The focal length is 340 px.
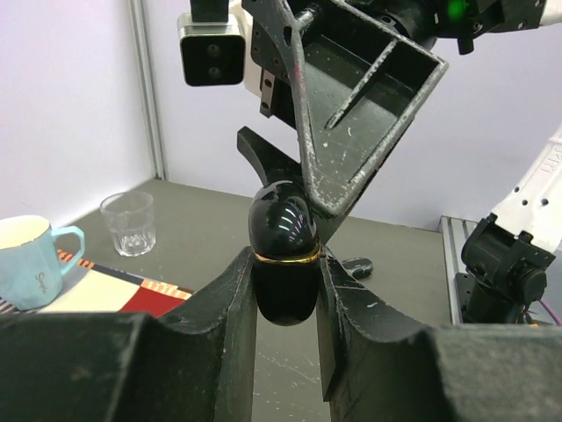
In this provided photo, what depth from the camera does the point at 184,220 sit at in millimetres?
704

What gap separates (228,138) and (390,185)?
15.62 inches

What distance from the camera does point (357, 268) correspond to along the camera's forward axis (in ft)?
1.79

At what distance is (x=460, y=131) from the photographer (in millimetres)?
667

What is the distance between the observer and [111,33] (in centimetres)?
72.3

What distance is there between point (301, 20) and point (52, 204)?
70.5cm

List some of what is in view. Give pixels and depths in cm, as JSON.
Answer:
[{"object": "black oval charging case", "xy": [281, 224], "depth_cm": 10.9}]

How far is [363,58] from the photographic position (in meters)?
0.15

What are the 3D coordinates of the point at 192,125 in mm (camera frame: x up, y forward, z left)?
(215, 853, 231)

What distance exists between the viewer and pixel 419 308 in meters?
0.50

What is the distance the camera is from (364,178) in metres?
0.13

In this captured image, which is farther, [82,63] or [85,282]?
[82,63]

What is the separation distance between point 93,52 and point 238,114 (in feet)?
1.04

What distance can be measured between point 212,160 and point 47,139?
355 mm

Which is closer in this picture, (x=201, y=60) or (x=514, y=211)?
(x=201, y=60)

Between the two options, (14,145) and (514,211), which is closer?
(514,211)

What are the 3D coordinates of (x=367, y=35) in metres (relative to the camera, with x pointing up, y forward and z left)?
(0.075, 0.145, -0.035)

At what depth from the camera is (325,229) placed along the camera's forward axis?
22.2 cm
